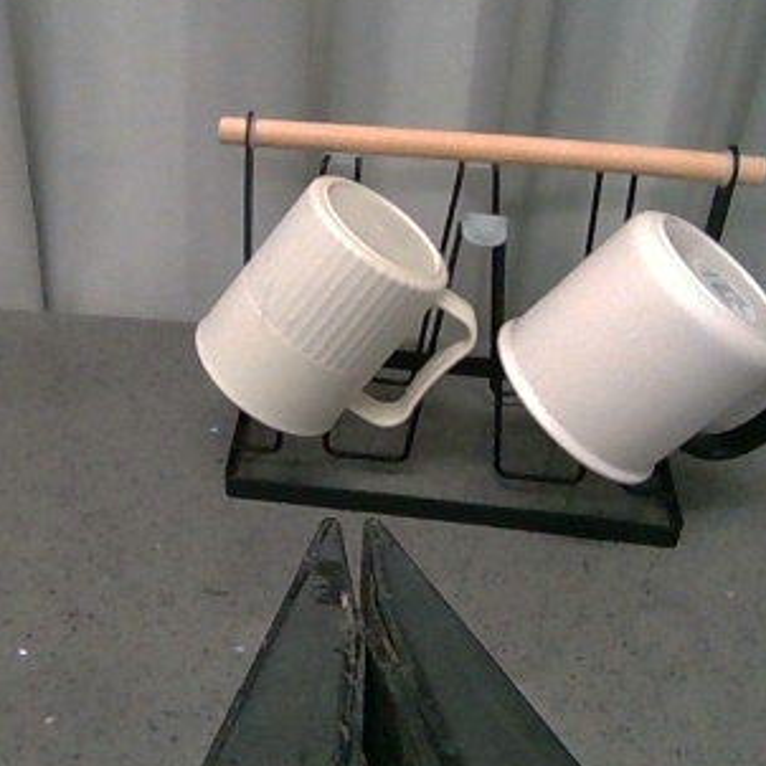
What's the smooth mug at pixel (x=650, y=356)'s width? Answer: 4.4 in
